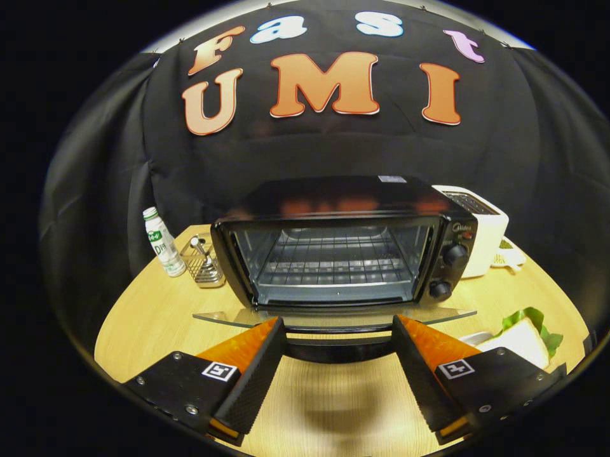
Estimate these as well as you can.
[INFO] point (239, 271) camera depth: 27.5 centimetres
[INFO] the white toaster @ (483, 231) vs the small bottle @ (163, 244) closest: The white toaster
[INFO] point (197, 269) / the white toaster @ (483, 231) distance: 55.7 centimetres
